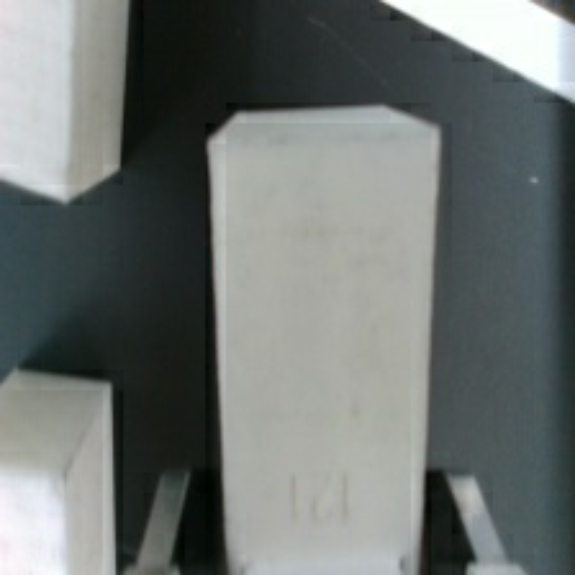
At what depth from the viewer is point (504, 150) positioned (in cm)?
12.0

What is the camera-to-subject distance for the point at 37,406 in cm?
11.8

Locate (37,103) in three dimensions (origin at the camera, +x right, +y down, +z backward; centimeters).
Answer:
(-5.5, -2.2, -8.7)

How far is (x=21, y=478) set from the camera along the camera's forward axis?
101 millimetres

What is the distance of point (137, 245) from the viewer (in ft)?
0.41

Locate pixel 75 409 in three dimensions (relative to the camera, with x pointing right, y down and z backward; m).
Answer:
(-0.063, 0.021, -0.119)

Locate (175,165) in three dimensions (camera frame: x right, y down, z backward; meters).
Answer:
(-0.034, -0.020, -0.120)

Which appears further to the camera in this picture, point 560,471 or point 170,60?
point 560,471

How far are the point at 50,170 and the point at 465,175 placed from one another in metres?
0.11

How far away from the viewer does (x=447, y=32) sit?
0.12m

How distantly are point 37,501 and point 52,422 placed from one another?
0.02 metres

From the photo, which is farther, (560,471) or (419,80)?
(560,471)

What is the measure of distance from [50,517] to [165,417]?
3.7 cm

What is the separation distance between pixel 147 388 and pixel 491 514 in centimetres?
11.8

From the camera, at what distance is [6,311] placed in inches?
4.98

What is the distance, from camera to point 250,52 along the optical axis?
0.12 m

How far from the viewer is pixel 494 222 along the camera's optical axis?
0.405ft

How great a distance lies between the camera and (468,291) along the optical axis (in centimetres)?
12.7

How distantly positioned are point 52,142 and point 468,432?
128 millimetres

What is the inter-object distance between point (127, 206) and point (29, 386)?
4.4 cm
